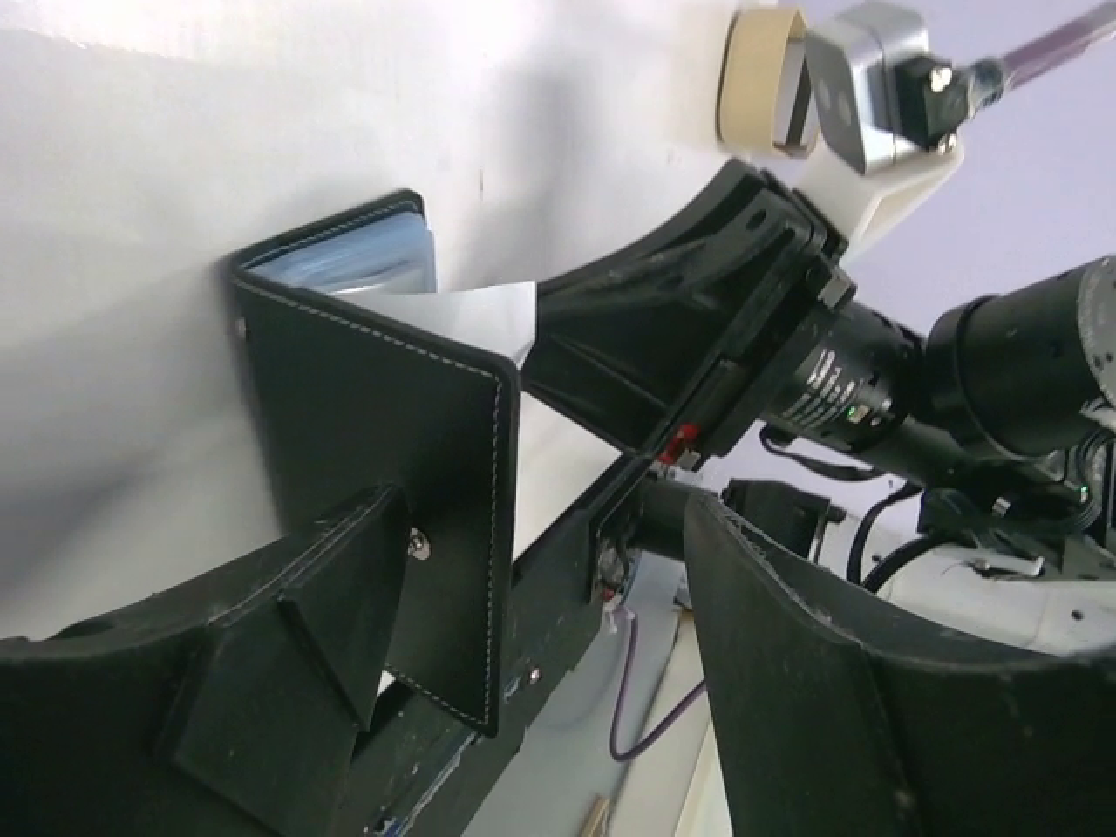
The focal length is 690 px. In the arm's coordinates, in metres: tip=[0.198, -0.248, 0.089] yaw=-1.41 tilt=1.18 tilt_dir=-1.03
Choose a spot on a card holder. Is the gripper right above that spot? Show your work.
Card holder: pixel (370, 400)
Spot straight below the gripper: (272, 421)
Gap right in the image: about -0.010 m (measured in the arm's xy plane; from this camera angle, the point appears right of the landing spot)
Gap up in the image: about 0.022 m
Image right, in the arm's axes = (cos(yaw), sin(yaw)) = (cos(-1.41), sin(-1.41)) = (0.160, -0.987)
Image up, in the arm's axes = (-sin(yaw), cos(yaw)) = (0.987, 0.160)
Move = gap right * image right + gap up * image up = -0.010 * (0.160, -0.987) + 0.022 * (0.987, 0.160) = (0.020, 0.013) m
New position = tip + move = (0.198, -0.248) + (0.020, 0.013) = (0.218, -0.235) m
Distance to move = sqrt(0.020^2 + 0.013^2) = 0.024 m
Lined up (within 0.02 m)? 0.024 >= 0.02, so no
